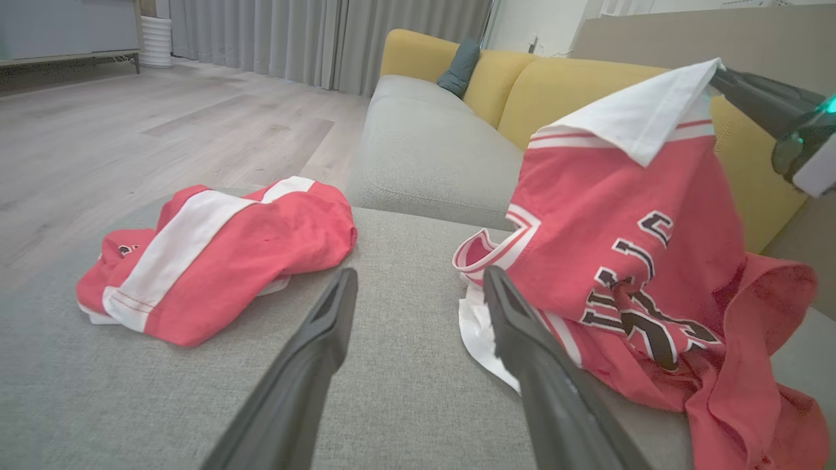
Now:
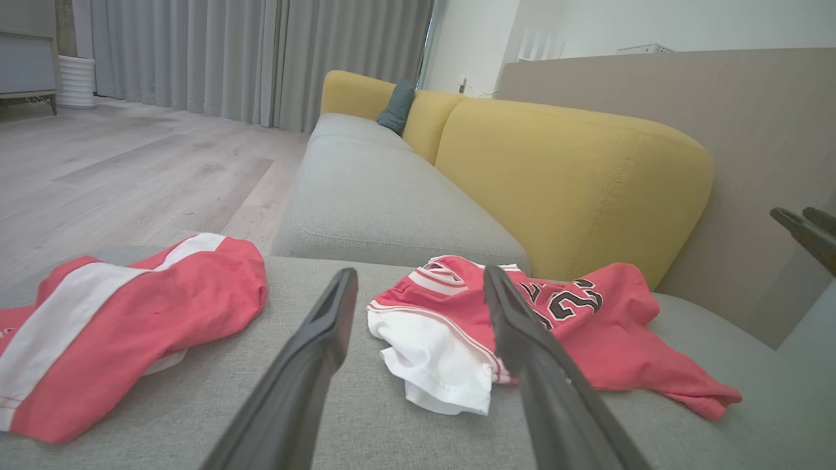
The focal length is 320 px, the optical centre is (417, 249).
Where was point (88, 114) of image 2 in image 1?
[166, 73]
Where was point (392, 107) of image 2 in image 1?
[454, 68]
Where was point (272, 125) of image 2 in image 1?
[332, 88]
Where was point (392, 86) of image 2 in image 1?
[455, 46]
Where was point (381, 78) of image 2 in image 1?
[444, 37]
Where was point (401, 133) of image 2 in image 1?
[462, 96]
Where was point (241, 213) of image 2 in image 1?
[306, 171]
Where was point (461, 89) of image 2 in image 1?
[531, 48]
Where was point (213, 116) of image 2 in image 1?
[277, 77]
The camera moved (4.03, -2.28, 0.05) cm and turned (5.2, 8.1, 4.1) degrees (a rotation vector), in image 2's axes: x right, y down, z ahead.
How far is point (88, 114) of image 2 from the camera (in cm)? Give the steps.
Match in image 1: (166, 73)
Lens distortion: too large to triangulate
Depth by eye ≈ 218.8 cm
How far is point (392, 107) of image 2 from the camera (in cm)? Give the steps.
Match in image 1: (454, 68)
Lens distortion: small
Without the rotation = (454, 68) rotated by (-5.2, -8.1, -4.1) degrees = (397, 105)
Shift in x = 397 - 392 = 5 px, too small to triangulate
Depth by eye ≈ 234.9 cm
